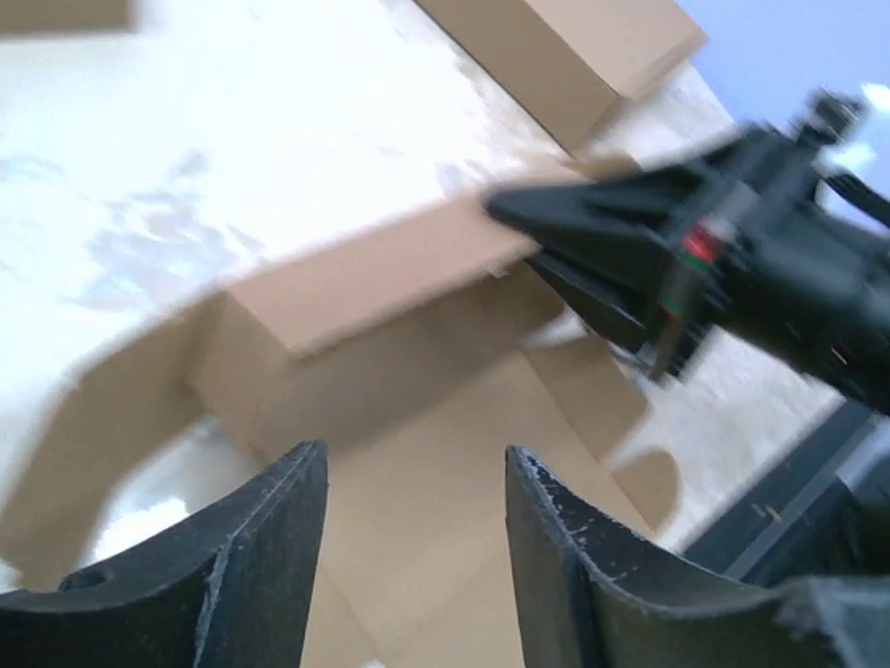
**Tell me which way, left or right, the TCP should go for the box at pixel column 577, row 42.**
right

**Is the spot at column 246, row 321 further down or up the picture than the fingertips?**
up

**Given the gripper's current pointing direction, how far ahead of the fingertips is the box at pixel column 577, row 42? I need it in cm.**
about 39 cm

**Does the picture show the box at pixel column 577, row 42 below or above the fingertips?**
above

